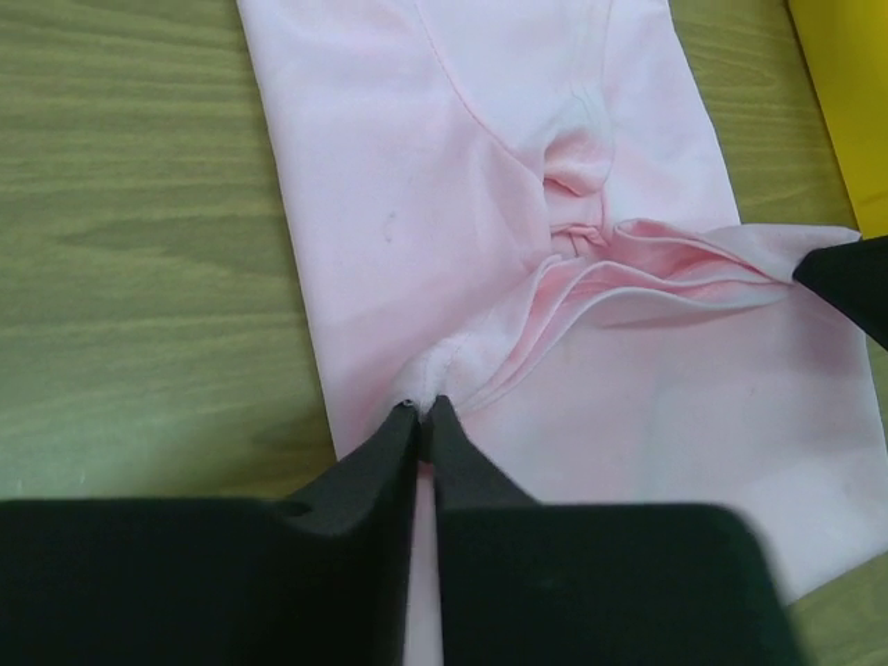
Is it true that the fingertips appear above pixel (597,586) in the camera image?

Yep.

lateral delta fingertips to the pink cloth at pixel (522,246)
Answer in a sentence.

It's 37 mm right.

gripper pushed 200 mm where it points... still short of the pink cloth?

nope

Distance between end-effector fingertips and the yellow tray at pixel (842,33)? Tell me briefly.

Around 368 mm, I'd say.

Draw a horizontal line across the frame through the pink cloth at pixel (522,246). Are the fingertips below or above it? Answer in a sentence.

In the frame, the fingertips are below the pink cloth at pixel (522,246).

